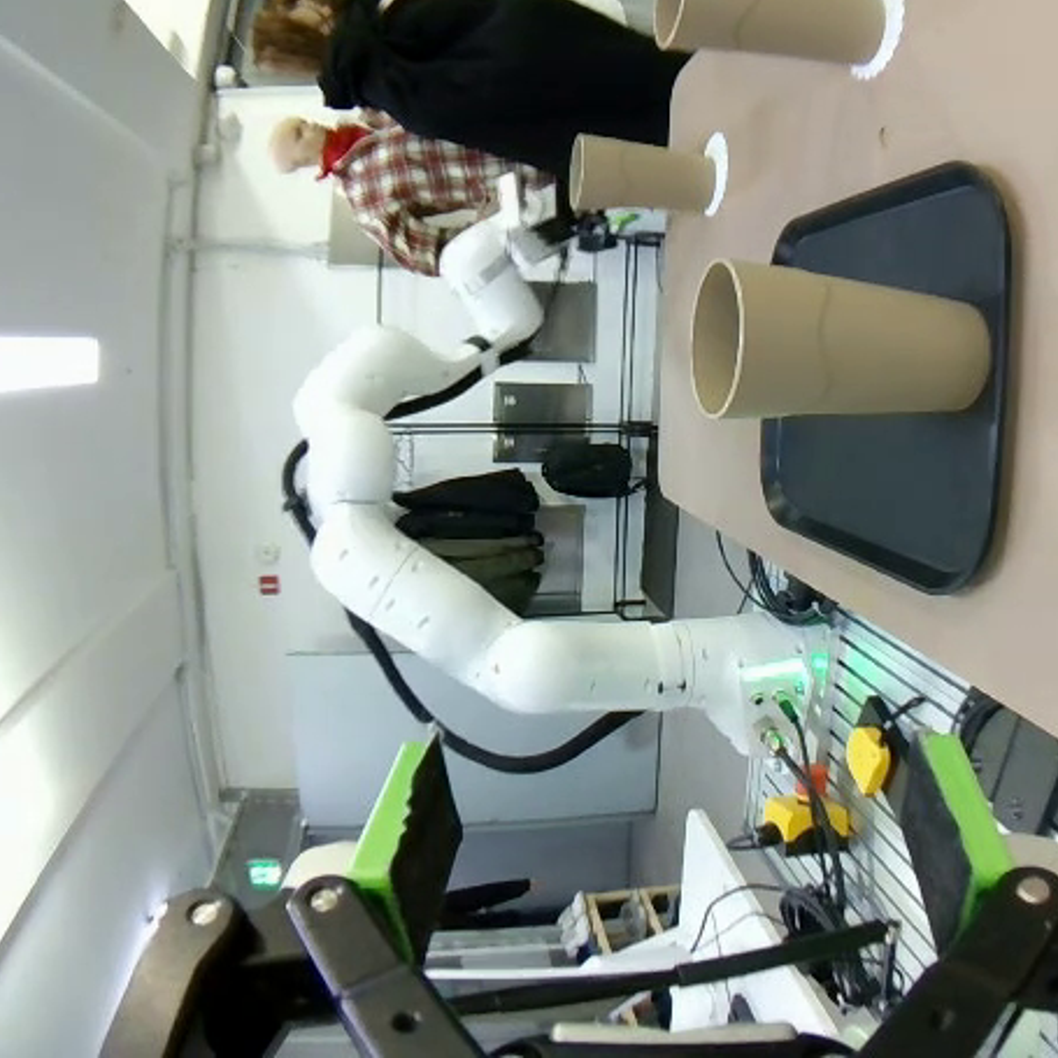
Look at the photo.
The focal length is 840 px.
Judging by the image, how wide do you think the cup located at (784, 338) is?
72 millimetres
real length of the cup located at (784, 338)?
173 millimetres
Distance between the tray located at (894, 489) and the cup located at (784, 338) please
199 millimetres
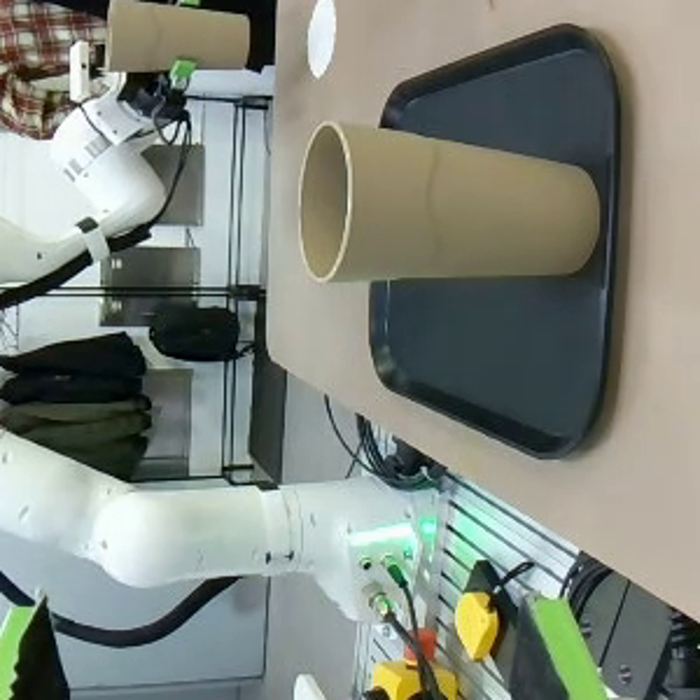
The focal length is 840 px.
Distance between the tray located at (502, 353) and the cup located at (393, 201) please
199 millimetres
